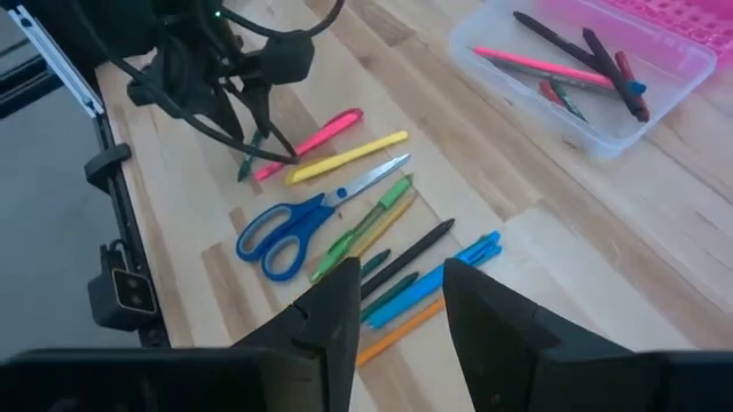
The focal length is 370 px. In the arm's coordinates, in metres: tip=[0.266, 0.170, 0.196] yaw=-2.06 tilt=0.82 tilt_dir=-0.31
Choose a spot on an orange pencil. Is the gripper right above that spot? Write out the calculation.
Orange pencil: at (431, 310)
Spot straight below the gripper: (430, 344)
Offset right in the picture: about 0.003 m
Offset up in the picture: about 0.026 m
Picture right, in the arm's axes = (cos(yaw), sin(yaw)) = (cos(-2.06), sin(-2.06)) = (-0.470, -0.883)
Picture up, in the arm's axes = (-sin(yaw), cos(yaw)) = (0.883, -0.470)
Move = offset right * picture right + offset up * picture up = 0.003 * (-0.470, -0.883) + 0.026 * (0.883, -0.470) = (0.022, -0.015) m
New position = tip + move = (0.266, 0.170) + (0.022, -0.015) = (0.288, 0.155) m
Length of the move = sqrt(0.022^2 + (-0.015)^2) = 0.027 m
Lined up (within 0.02 m)? 0.027 >= 0.02, so no
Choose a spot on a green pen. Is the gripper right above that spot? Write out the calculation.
Green pen: at (345, 244)
Spot straight below the gripper: (430, 344)
Offset right in the picture: about -0.073 m
Offset up in the picture: about 0.089 m
Picture right, in the arm's axes = (cos(yaw), sin(yaw)) = (cos(-2.06), sin(-2.06)) = (-0.470, -0.883)
Picture up, in the arm's axes = (-sin(yaw), cos(yaw)) = (0.883, -0.470)
Move = offset right * picture right + offset up * picture up = -0.073 * (-0.470, -0.883) + 0.089 * (0.883, -0.470) = (0.113, 0.023) m
New position = tip + move = (0.266, 0.170) + (0.113, 0.023) = (0.379, 0.193) m
Length of the move = sqrt(0.113^2 + 0.023^2) = 0.115 m
Lined up (within 0.02 m)? 0.115 >= 0.02, so no
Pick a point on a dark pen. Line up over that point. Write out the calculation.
Dark pen: at (436, 234)
Spot straight below the gripper: (430, 344)
Offset right in the picture: about 0.012 m
Offset up in the picture: about 0.095 m
Picture right, in the arm's axes = (cos(yaw), sin(yaw)) = (cos(-2.06), sin(-2.06)) = (-0.470, -0.883)
Picture up, in the arm's axes = (-sin(yaw), cos(yaw)) = (0.883, -0.470)
Move = offset right * picture right + offset up * picture up = 0.012 * (-0.470, -0.883) + 0.095 * (0.883, -0.470) = (0.078, -0.055) m
New position = tip + move = (0.266, 0.170) + (0.078, -0.055) = (0.344, 0.115) m
Length of the move = sqrt(0.078^2 + (-0.055)^2) = 0.095 m
Lined up to begin with (within 0.02 m)? 0.095 >= 0.02, so no
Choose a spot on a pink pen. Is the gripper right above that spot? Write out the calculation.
Pink pen: at (347, 119)
Spot straight below the gripper: (430, 344)
Offset right in the picture: about -0.075 m
Offset up in the picture: about 0.237 m
Picture right, in the arm's axes = (cos(yaw), sin(yaw)) = (cos(-2.06), sin(-2.06)) = (-0.470, -0.883)
Picture up, in the arm's axes = (-sin(yaw), cos(yaw)) = (0.883, -0.470)
Move = offset right * picture right + offset up * picture up = -0.075 * (-0.470, -0.883) + 0.237 * (0.883, -0.470) = (0.245, -0.045) m
New position = tip + move = (0.266, 0.170) + (0.245, -0.045) = (0.511, 0.125) m
Length of the move = sqrt(0.245^2 + (-0.045)^2) = 0.249 m
Lined up (within 0.02 m)? 0.249 >= 0.02, so no
